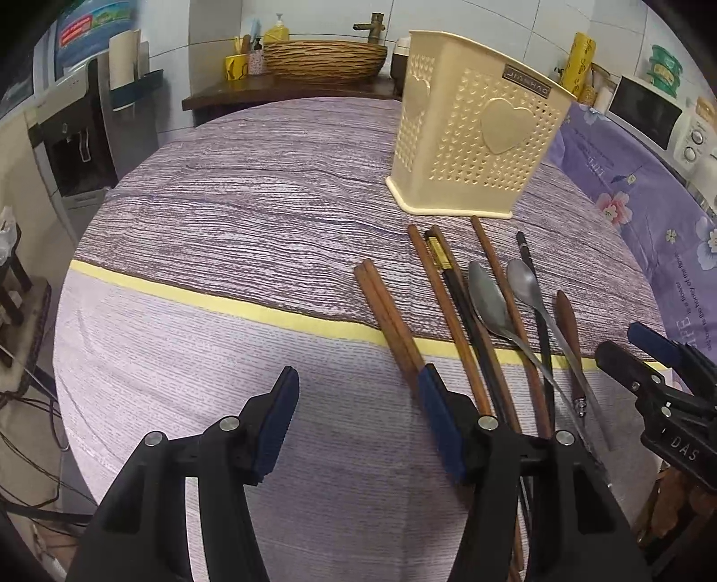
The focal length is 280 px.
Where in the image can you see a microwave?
(650, 112)

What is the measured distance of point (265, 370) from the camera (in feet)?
0.429

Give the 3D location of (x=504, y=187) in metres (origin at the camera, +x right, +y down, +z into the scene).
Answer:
(0.138, -0.107, 0.219)

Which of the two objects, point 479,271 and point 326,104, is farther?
point 326,104

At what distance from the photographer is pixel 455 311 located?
0.168 m

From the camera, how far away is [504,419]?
0.126 metres

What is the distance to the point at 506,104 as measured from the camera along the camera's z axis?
0.466ft

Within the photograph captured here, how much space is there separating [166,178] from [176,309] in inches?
7.47

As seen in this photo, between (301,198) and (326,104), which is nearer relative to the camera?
(301,198)

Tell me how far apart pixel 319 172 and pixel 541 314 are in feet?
0.758

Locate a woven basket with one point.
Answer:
(323,59)

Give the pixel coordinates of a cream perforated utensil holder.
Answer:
(474,148)

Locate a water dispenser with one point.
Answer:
(75,134)

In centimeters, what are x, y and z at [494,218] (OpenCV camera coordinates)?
(13.7, -8.4, 24.7)

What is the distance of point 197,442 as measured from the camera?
70 mm

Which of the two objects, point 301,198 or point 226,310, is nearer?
point 226,310

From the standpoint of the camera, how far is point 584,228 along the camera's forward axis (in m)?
0.287

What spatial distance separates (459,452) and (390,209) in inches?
7.81

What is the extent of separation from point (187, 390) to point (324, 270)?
110 millimetres

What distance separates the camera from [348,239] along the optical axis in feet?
0.641

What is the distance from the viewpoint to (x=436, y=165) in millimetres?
190
